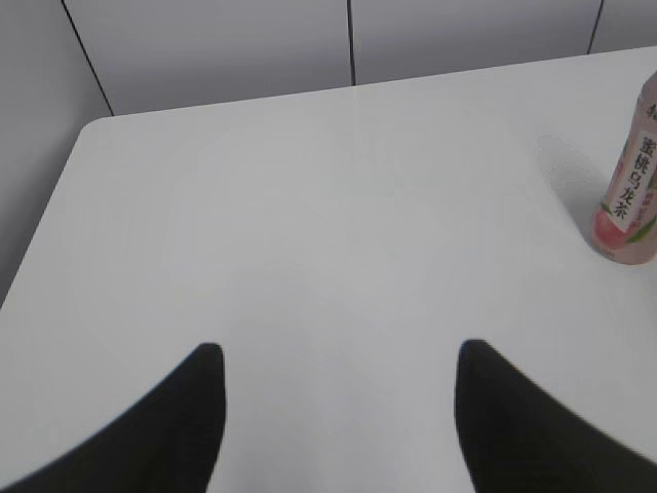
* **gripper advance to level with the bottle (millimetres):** 306
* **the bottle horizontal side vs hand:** right
